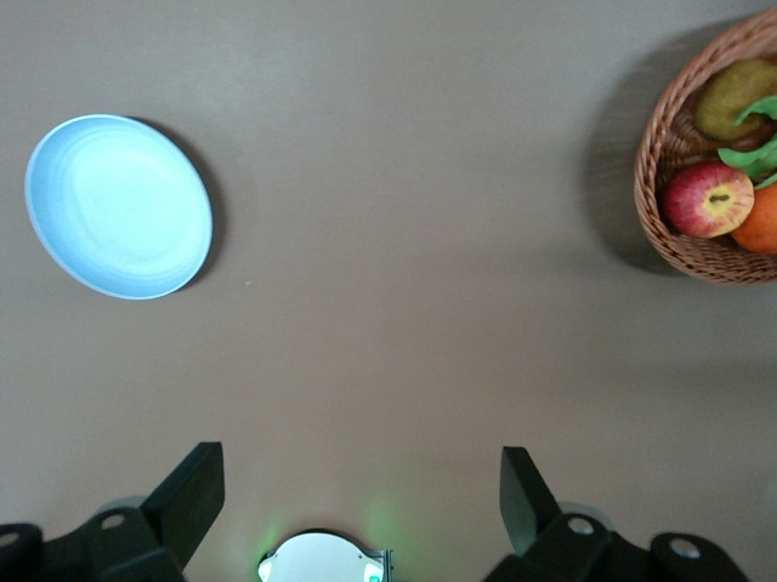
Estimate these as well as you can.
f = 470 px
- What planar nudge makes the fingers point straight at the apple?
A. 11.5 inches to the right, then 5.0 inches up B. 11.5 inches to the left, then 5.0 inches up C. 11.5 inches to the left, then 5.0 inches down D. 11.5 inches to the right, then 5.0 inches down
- A
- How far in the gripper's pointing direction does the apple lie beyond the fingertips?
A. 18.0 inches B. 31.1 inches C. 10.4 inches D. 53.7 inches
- C
